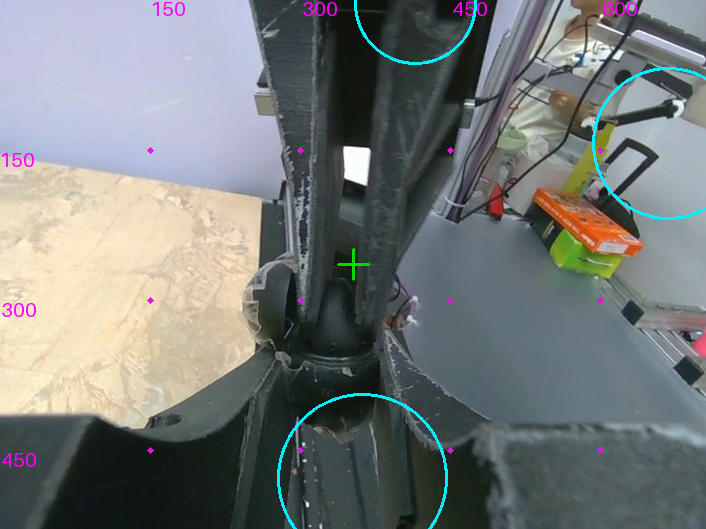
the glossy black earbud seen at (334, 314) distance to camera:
0.113 meters.
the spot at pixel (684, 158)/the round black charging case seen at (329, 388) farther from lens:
The spot at pixel (684, 158).
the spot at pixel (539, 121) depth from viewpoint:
0.767 meters.
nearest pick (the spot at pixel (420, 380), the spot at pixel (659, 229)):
The spot at pixel (420, 380).
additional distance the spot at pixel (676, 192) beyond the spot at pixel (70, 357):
1.732 meters.
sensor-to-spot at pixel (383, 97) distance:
0.100 meters.
